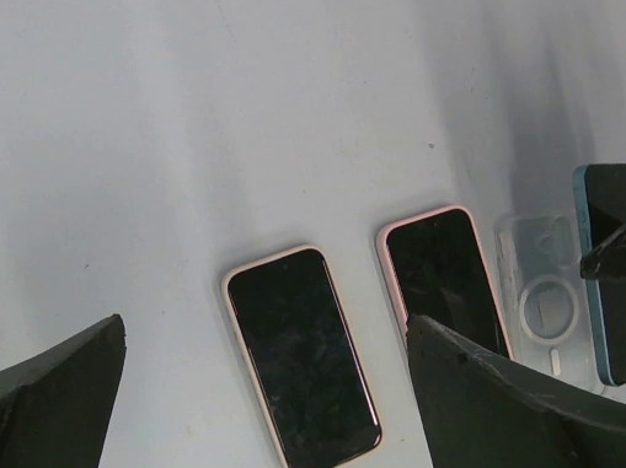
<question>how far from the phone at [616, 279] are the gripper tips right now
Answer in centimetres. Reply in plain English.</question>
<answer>26cm, roughly.</answer>
